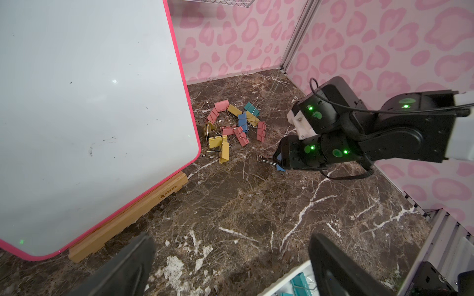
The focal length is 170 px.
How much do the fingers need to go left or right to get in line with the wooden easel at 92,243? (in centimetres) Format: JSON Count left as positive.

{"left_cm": 20.1}

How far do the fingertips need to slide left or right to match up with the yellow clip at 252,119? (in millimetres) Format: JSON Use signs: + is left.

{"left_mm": -64}

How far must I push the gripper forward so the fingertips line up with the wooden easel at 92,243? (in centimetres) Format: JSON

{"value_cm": 9.3}

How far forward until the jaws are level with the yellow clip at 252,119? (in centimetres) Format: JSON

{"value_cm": 42.7}

